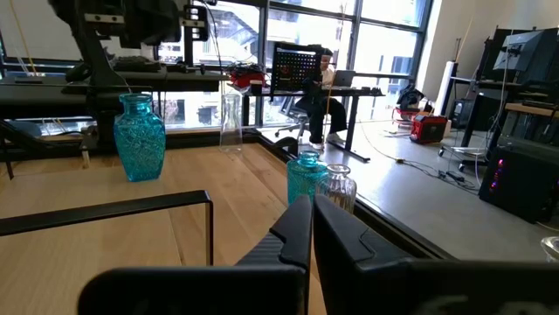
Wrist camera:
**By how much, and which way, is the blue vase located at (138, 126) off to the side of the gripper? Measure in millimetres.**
221 millimetres to the left

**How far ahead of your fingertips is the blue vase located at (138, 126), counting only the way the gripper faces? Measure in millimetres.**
299 millimetres

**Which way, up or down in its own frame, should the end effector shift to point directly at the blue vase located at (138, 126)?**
down

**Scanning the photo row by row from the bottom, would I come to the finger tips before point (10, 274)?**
no

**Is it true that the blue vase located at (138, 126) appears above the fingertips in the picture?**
yes

